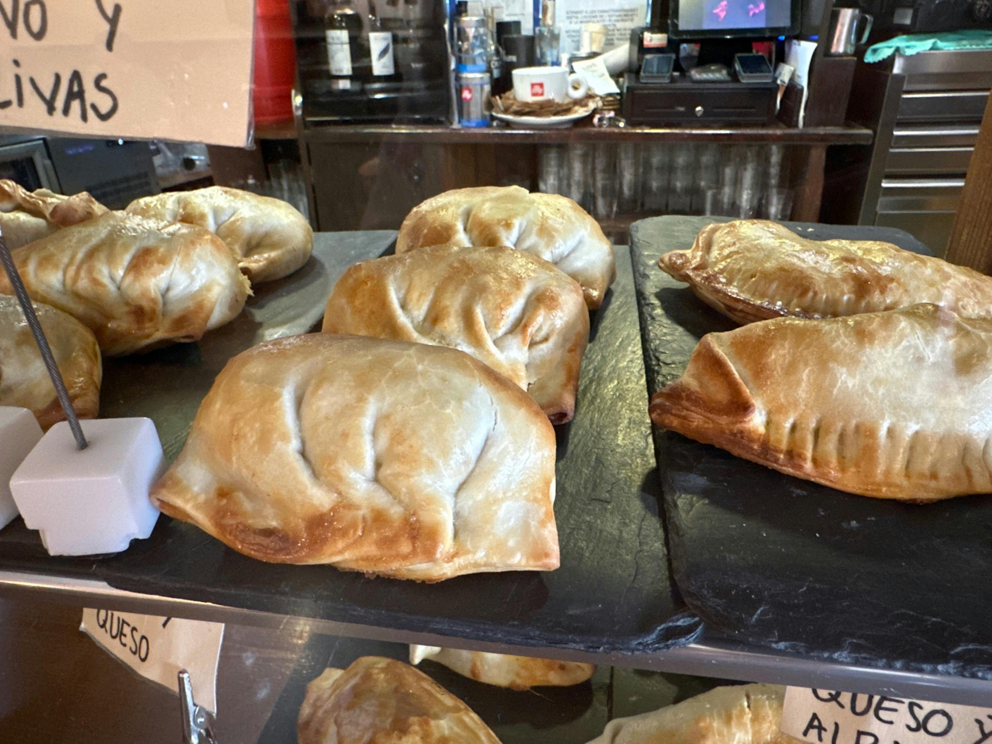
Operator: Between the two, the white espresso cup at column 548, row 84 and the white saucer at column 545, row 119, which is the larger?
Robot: Comparing the white espresso cup at column 548, row 84 and the white saucer at column 545, row 119, the one that measures more along its longest axis is the white saucer.
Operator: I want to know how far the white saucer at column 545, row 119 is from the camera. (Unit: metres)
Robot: From the viewpoint of this photo, the white saucer at column 545, row 119 is 1.48 meters away.
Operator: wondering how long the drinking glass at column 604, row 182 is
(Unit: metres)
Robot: Based on the photo, the length of the drinking glass at column 604, row 182 is estimated at 0.13 meters.
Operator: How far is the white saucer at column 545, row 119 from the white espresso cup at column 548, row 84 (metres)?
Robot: The Euclidean distance from the white saucer at column 545, row 119 to the white espresso cup at column 548, row 84 measures 0.07 meters.
